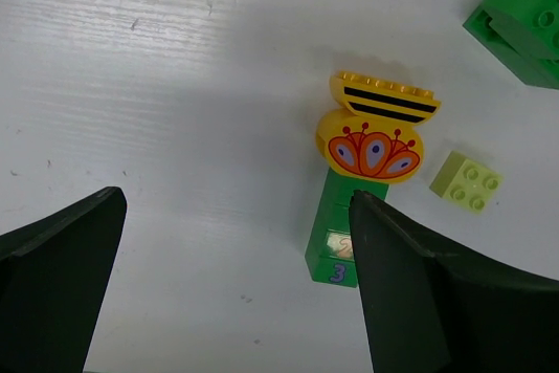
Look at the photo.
Q: Planning a pinch grasp: is the small lime lego @ (467, 180) narrower than the 9 centimeters finger gap? Write 1 for yes and 0 for no.
A: 1
Q: Measure the green lego @ (536, 23) to the yellow-red flower lego @ (374, 144), straight line.
A: ~10.3 centimeters
Q: Which is the more distant of the small lime lego @ (467, 180) and the green lego @ (536, 23)?
A: The small lime lego is farther.
